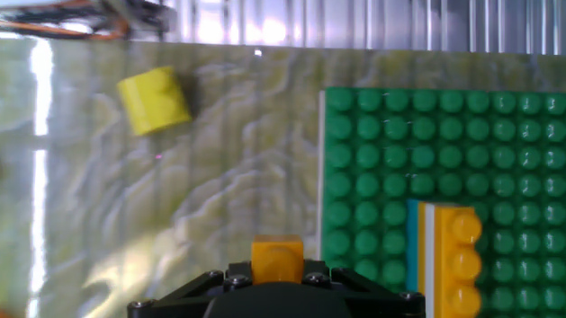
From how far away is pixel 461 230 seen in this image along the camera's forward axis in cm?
35.9

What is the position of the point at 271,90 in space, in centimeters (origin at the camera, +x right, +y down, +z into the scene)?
(-1.5, -8.6, 50.4)

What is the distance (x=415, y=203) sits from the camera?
0.442 meters

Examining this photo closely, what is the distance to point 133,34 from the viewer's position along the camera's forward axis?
493mm

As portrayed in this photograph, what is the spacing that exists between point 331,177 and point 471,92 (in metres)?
0.187

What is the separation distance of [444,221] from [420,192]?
82mm

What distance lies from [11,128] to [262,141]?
29.7 cm

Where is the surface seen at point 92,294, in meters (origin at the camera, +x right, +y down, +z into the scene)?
(-0.228, 0.162, 0.492)

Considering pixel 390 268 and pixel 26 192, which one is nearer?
pixel 390 268

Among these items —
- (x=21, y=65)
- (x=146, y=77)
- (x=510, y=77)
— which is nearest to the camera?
(x=146, y=77)

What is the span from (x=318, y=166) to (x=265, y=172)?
0.223 ft

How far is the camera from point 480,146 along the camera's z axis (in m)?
0.457

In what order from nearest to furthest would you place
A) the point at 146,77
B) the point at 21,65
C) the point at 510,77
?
the point at 146,77 < the point at 21,65 < the point at 510,77

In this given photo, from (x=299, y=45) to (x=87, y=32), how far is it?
254mm

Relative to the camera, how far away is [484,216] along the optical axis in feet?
1.498

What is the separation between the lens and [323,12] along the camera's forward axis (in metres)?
0.511

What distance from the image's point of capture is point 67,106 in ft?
1.600

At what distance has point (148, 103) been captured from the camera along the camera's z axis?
1.491ft

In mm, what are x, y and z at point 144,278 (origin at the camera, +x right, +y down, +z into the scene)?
(-167, 144, 496)

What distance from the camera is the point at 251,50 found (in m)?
0.502

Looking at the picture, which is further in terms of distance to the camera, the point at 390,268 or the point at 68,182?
the point at 68,182

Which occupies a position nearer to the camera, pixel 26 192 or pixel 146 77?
pixel 146 77

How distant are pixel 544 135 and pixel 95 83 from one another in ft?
1.737
